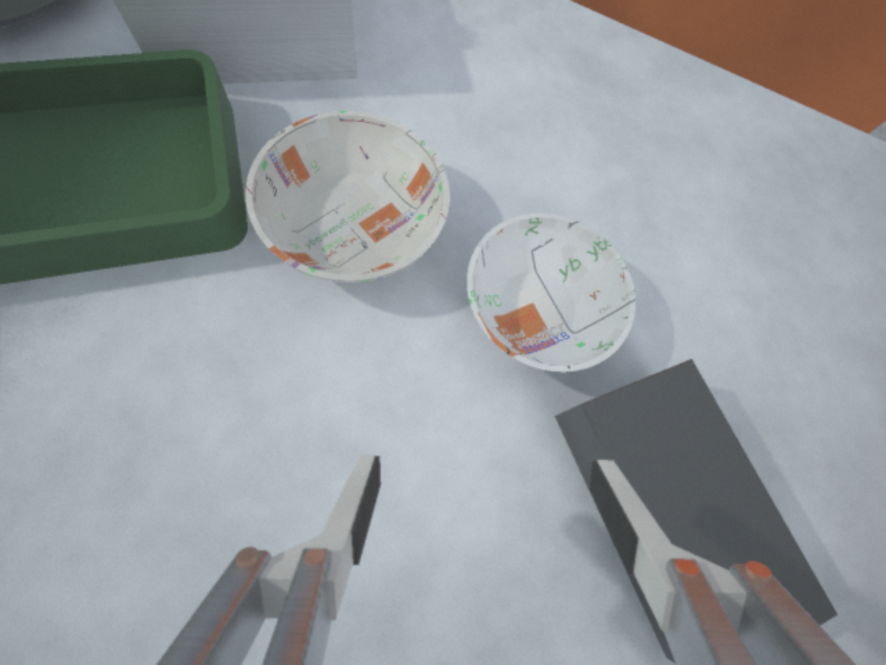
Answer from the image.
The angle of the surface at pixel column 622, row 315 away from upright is 29°.
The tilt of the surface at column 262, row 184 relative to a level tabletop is 67°.
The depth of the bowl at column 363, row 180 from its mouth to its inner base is 2.7 centimeters.
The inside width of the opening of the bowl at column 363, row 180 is 9.9 centimeters.
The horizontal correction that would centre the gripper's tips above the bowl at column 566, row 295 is 10.6 centimeters.
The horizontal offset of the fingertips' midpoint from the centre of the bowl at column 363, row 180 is 15.4 centimeters.
